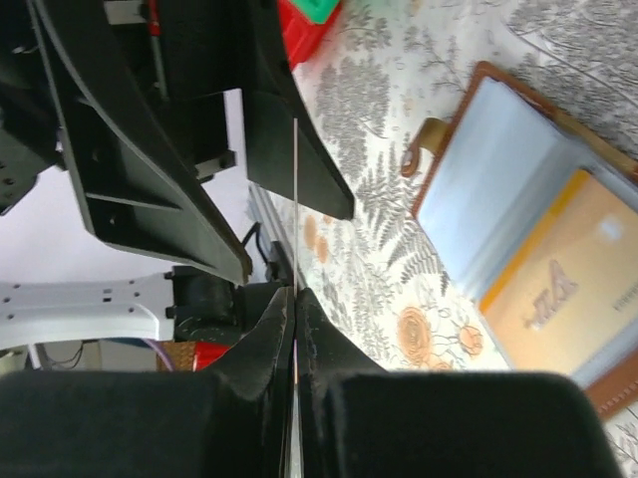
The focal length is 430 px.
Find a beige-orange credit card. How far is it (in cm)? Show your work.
Position in the image: (595, 264)
Edges: (522, 245), (622, 328)
Size in the image = √((622 - 522)² + (328 - 245)²) = 130 px
Actual size ≈ 5.1 cm
Depth = focal length × actual size / size in the image = 430 × 5.1 / 130 = 16.9 cm
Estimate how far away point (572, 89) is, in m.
0.181
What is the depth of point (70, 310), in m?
0.427
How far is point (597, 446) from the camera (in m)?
0.030
